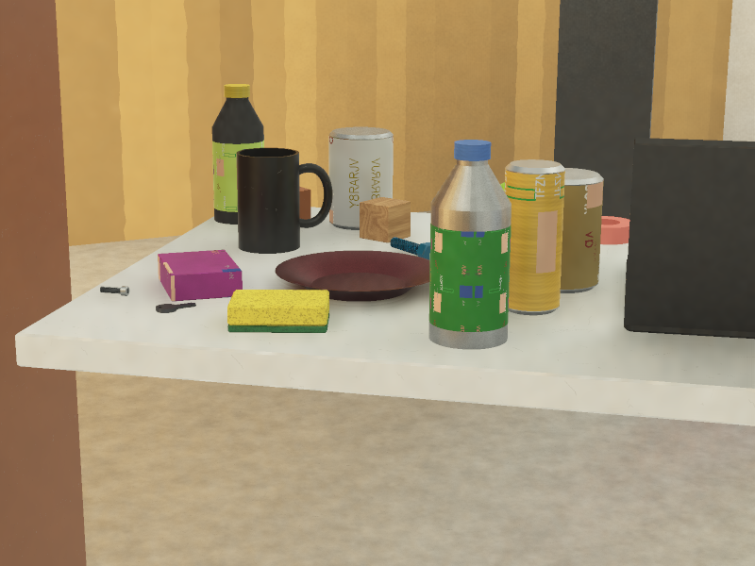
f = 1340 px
(1) What's the camera depth reading for the can near (535, 235) in cm? Round it. Write numbers in words.
Solution: One hundred eighteen centimetres
(2) Quick one: how much further out is pixel (217, 159) than the bottle near (470, 254) in cm? Round it. Write numbers in words.
Solution: Forty-seven centimetres
(3) Find the depth of the box near (199, 274). Give it in cm. Round it. Write numbers in words.
Solution: One hundred twenty-four centimetres
(4) Pixel (143, 314) — depth in cm? Round it. Write numbers in words.
Solution: One hundred twenty centimetres
